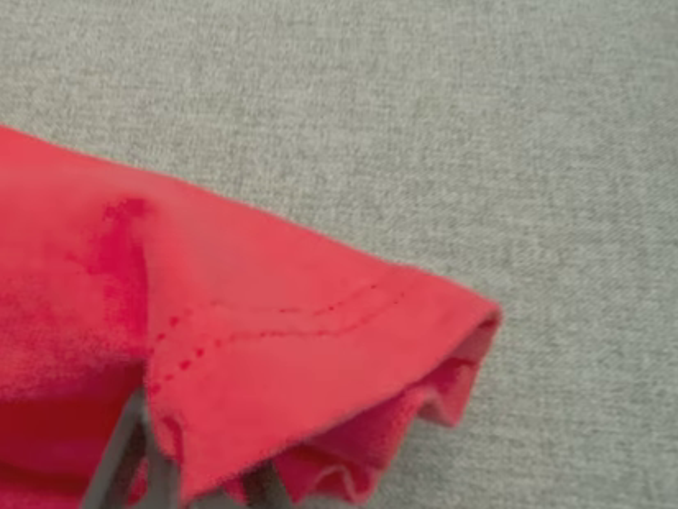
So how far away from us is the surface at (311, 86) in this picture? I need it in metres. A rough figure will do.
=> around 0.20 metres
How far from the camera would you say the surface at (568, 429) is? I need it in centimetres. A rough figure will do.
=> around 15 centimetres
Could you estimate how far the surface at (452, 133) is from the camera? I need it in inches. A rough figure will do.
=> around 8 inches
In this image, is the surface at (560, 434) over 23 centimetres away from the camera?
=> no
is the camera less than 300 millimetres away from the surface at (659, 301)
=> yes
